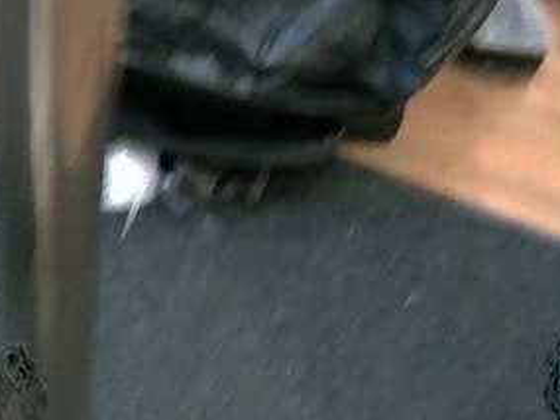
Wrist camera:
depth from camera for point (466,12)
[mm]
Somewhere near 576 mm.

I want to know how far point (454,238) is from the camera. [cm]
About 69.4 cm.

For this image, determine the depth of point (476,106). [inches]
I'd estimate 32.9 in.

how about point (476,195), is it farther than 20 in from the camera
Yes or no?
yes

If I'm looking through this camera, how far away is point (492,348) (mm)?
Approximately 618 mm.

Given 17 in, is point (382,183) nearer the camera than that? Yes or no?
no

